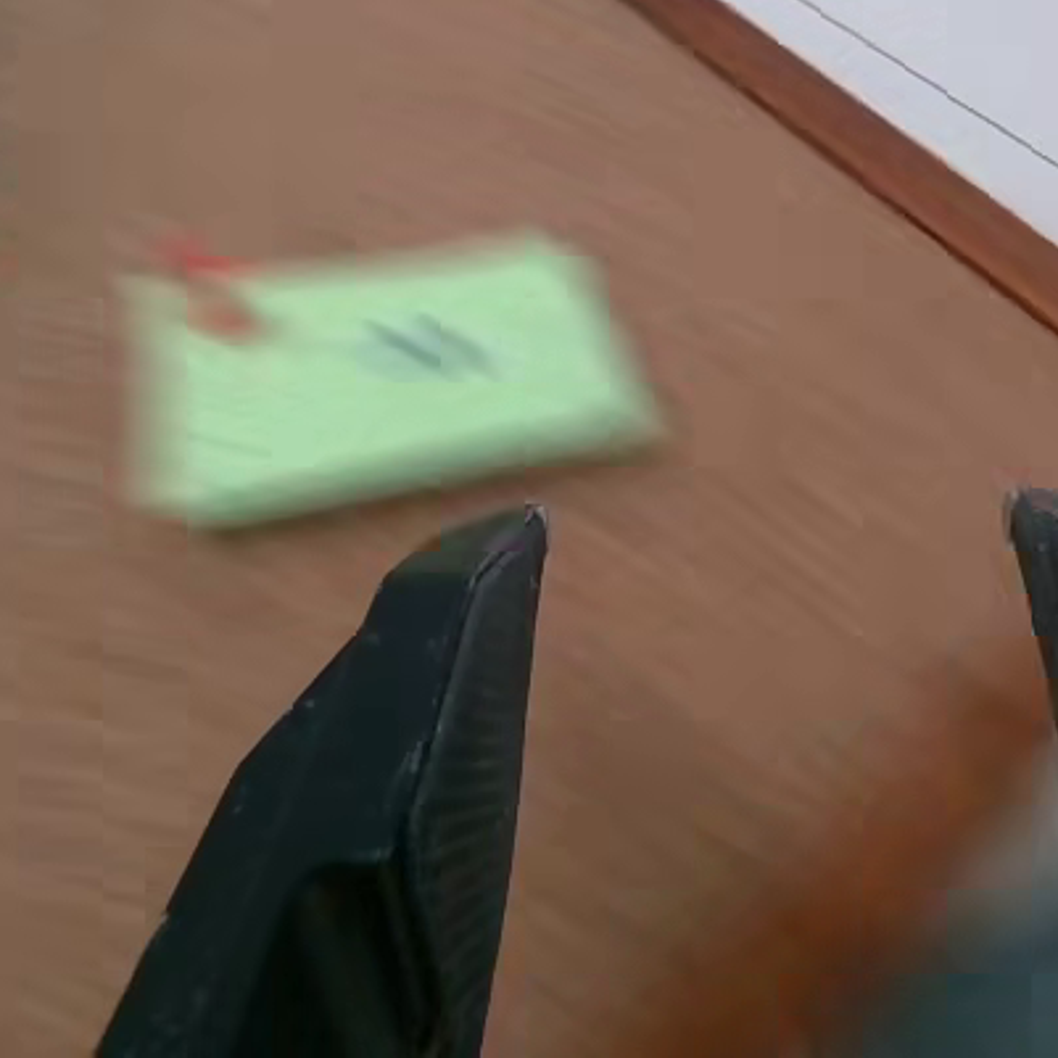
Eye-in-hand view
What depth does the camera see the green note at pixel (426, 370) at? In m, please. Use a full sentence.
Looking through the camera, the green note at pixel (426, 370) is about 0.180 m away.
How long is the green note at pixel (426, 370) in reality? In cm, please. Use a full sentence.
The estimate for the length of the green note at pixel (426, 370) is 8.2 cm.
